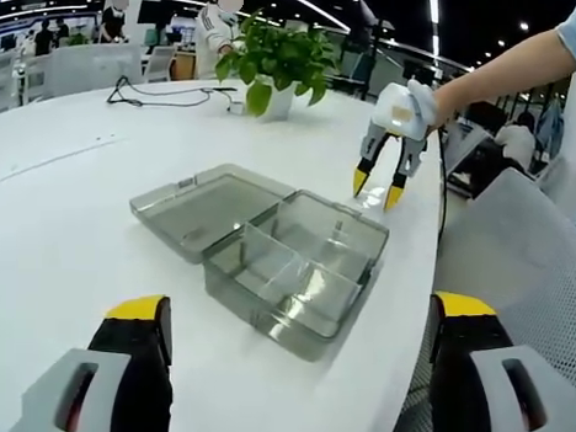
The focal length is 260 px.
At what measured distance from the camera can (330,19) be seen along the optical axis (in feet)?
13.824

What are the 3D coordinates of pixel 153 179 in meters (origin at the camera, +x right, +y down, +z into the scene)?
(-0.204, -0.050, 0.352)

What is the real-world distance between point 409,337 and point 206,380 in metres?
0.185

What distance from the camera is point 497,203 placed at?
283 millimetres

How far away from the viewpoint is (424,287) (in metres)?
0.277

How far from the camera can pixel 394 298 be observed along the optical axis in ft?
0.846

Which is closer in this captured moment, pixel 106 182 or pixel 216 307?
pixel 216 307

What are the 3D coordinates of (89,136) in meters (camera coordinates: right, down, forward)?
(-0.434, -0.156, 0.421)

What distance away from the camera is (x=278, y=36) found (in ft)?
1.948

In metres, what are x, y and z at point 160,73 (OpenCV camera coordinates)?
(-1.533, -1.624, 2.455)

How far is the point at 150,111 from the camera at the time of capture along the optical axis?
0.622 metres

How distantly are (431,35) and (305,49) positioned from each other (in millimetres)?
5448

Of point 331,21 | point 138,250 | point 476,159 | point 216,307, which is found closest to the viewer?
point 216,307

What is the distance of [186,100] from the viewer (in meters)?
0.775

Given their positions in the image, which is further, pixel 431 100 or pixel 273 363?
pixel 431 100

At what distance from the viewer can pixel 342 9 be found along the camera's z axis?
13.068 feet

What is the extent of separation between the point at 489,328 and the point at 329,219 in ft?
0.806

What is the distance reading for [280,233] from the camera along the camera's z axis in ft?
0.999

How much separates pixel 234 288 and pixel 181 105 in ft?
2.368

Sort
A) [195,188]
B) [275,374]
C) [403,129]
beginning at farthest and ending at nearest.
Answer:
[195,188] > [403,129] > [275,374]

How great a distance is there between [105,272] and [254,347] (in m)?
0.156

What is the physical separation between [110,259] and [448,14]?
18.216 ft
